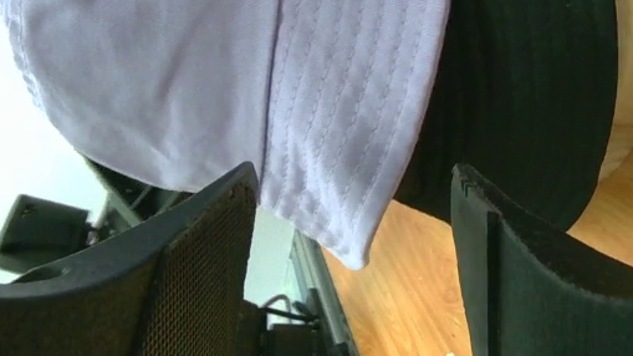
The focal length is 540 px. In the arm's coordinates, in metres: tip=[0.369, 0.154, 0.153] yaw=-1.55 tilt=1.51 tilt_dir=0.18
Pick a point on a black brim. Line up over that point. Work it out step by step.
Black brim: at (522, 103)
Where the gripper would land: (403, 184)
Error right in the picture ≈ 0.018 m
Error up in the picture ≈ 0.025 m
Picture right, in the arm's axes = (cos(yaw), sin(yaw)) = (cos(-1.55), sin(-1.55)) = (0.021, -1.000)
Picture up, in the arm's axes = (-sin(yaw), cos(yaw)) = (1.000, 0.021)
Move = error right × picture right + error up × picture up = 0.018 × (0.021, -1.000) + 0.025 × (1.000, 0.021) = (0.025, -0.017) m
New position = tip + move = (0.369, 0.154) + (0.025, -0.017) = (0.394, 0.137) m
Distance to move = √(0.025² + (-0.017)²) = 0.030 m
Lined up before moving (within 0.02 m)? 0.030 ≥ 0.02, so no
